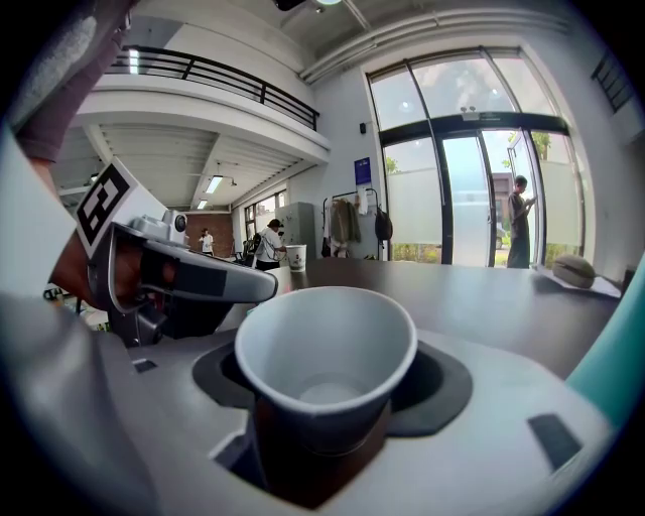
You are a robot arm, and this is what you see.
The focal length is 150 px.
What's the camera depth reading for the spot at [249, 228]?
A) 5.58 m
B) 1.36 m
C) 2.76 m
A)

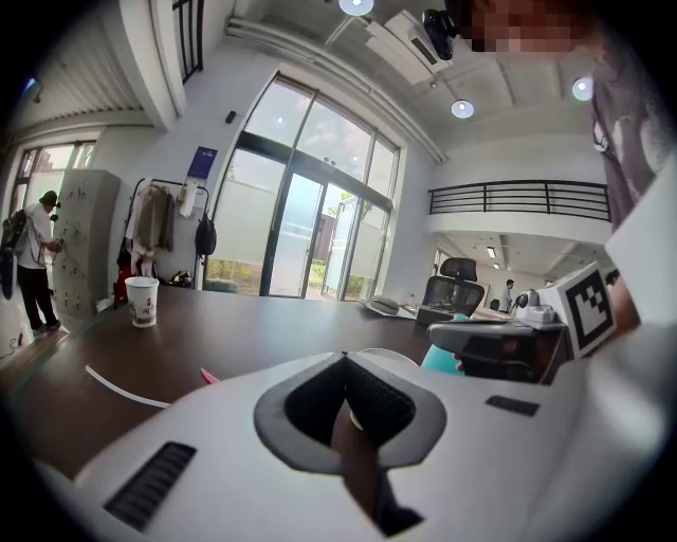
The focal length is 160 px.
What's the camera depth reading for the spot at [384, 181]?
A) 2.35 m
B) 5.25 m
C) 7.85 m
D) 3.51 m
D)

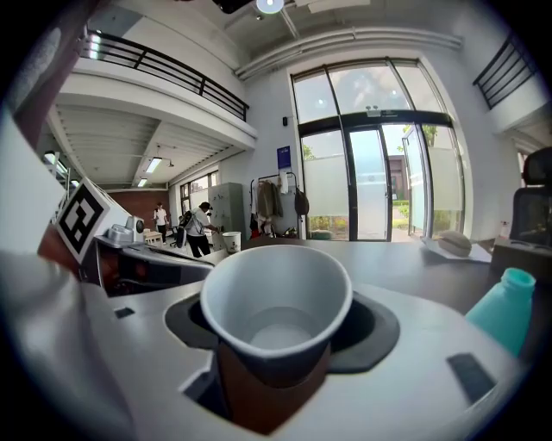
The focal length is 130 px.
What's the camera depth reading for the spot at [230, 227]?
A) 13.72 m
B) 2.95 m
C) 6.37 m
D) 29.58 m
B)

